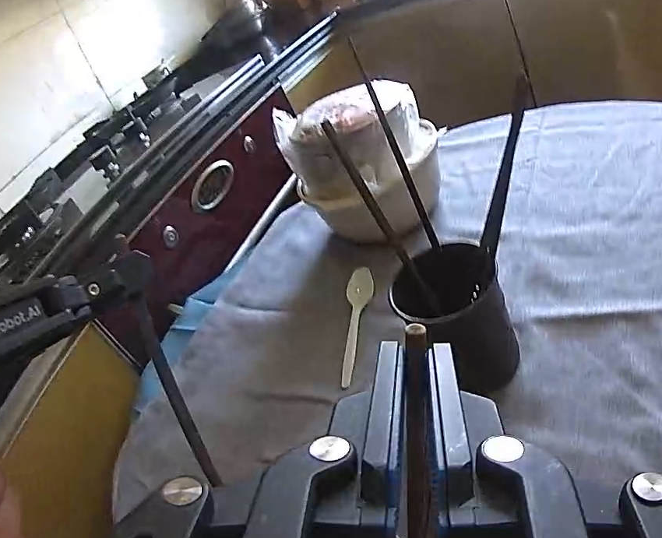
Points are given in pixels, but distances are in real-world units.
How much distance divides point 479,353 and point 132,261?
0.240 metres

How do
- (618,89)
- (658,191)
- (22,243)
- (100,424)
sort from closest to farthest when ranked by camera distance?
(658,191) → (100,424) → (22,243) → (618,89)

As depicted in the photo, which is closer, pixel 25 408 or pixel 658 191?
pixel 658 191

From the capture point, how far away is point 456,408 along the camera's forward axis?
0.094m

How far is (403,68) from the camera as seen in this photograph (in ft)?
3.807

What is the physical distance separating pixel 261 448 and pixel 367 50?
1054 millimetres

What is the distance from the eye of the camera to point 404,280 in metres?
0.362

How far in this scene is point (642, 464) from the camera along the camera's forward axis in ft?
0.831

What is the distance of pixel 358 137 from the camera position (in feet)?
1.610

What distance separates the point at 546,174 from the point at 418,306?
293 mm

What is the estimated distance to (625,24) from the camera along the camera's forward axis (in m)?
0.850

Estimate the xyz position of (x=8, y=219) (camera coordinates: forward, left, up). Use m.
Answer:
(0.711, 0.582, 0.072)

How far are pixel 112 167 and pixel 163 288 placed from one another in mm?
252

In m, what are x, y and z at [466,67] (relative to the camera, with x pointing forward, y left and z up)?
(1.095, -0.333, 0.509)

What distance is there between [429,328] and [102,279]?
0.205 metres

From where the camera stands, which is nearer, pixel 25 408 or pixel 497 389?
pixel 497 389

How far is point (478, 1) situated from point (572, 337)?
93.5 centimetres

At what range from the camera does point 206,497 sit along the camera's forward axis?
0.073m

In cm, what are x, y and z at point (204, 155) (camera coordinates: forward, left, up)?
(73.9, 20.8, 17.8)

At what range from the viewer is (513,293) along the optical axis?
0.422 metres

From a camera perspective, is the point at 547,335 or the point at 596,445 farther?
the point at 547,335

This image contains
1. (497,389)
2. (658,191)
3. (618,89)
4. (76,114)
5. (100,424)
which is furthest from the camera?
(76,114)

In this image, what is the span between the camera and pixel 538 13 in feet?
3.043
